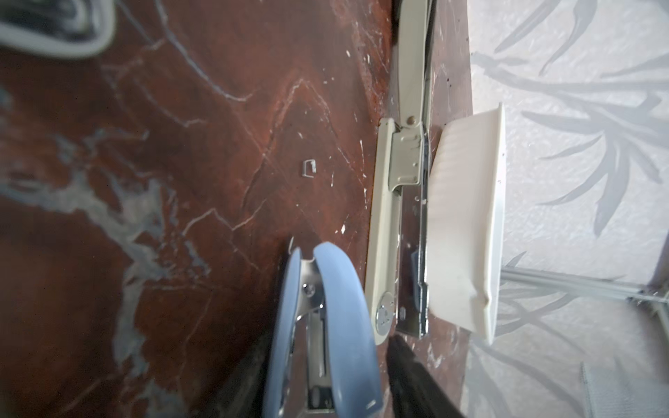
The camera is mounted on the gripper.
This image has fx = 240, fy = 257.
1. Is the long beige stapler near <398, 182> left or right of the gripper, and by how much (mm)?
53 millimeters right
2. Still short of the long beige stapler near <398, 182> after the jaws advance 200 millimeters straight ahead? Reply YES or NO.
NO
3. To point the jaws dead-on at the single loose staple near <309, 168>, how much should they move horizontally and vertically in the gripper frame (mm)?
7 millimeters left / 53 millimeters up
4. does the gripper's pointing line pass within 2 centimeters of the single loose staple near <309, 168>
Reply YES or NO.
NO
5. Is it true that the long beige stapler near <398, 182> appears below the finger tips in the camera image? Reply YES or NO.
NO
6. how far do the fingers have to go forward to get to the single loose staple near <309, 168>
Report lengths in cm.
Approximately 5.1 centimeters
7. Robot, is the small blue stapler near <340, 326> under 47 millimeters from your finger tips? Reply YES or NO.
YES
